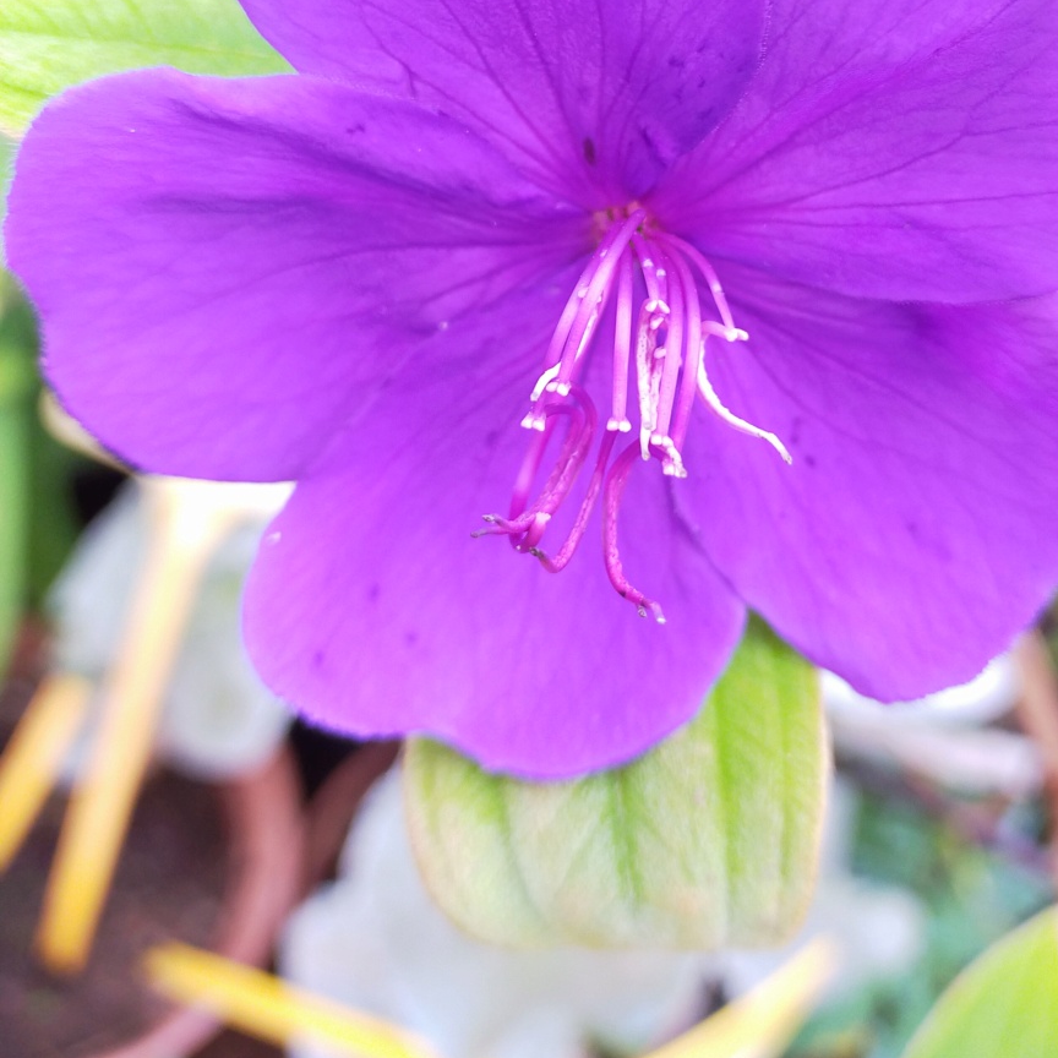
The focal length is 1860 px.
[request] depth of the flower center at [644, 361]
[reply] 13.7 cm
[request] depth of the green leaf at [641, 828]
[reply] 15.2 cm
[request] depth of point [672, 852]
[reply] 15.2 cm
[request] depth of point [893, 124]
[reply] 12.7 cm
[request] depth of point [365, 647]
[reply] 14.0 cm
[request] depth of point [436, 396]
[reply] 14.2 cm
